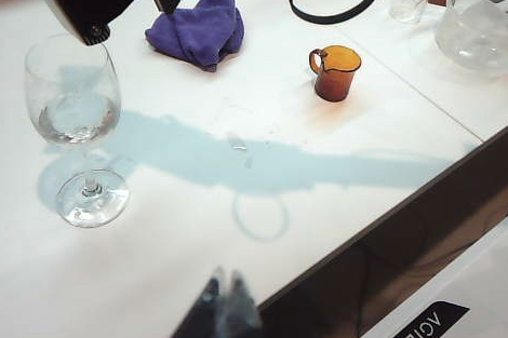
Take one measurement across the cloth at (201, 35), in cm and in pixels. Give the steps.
True span ≈ 13.1 cm
Edges: (162, 54), (240, 17)
Span in pixels = √((240 − 162)² + (54 − 17)²) = 86 px
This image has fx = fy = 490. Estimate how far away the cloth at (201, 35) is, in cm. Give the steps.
Depth = focal length × true span / span in pixels = 490 × 13.1 / 86 = 74.6 cm
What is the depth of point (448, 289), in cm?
53.5
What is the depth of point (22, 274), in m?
0.479
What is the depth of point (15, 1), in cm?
78.1
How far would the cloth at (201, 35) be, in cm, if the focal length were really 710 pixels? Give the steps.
Depth = focal length × true span / span in pixels = 710 × 13.1 / 86 = 108.2 cm
